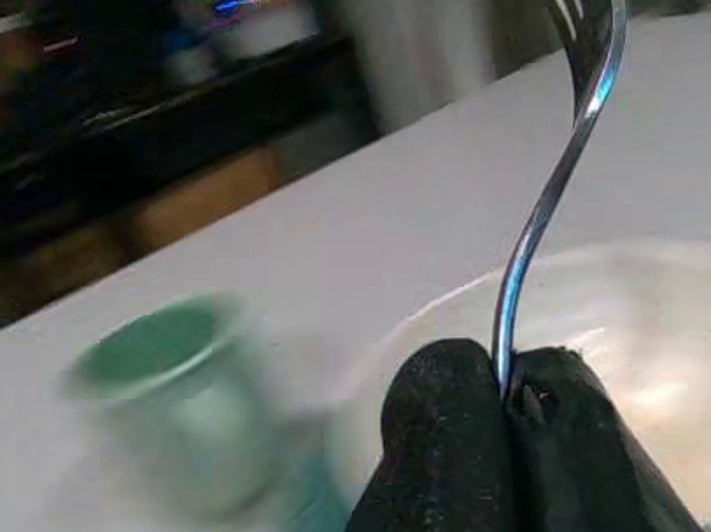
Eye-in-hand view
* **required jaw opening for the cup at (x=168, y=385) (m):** 0.064
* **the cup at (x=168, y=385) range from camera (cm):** 27.8
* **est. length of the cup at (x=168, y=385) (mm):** 100
